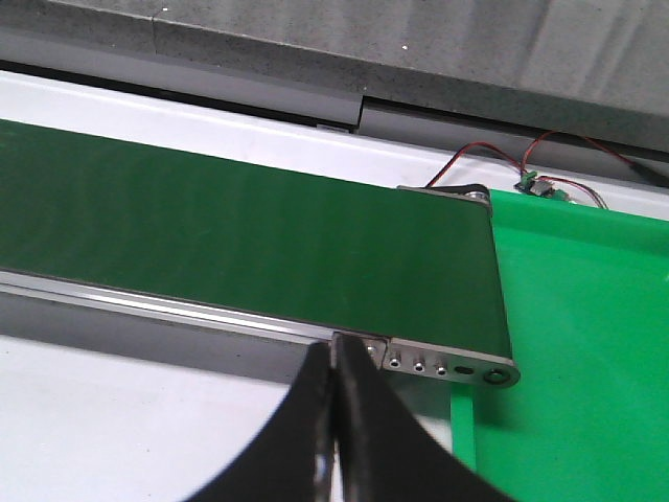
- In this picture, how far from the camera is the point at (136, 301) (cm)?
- 30.7 cm
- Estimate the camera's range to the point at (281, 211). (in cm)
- 37.5 cm
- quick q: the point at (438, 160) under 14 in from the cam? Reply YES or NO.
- NO
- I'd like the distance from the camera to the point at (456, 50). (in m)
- 0.566 m
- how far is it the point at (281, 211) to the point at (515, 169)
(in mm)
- 318 mm
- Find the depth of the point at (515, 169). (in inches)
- 22.6 in
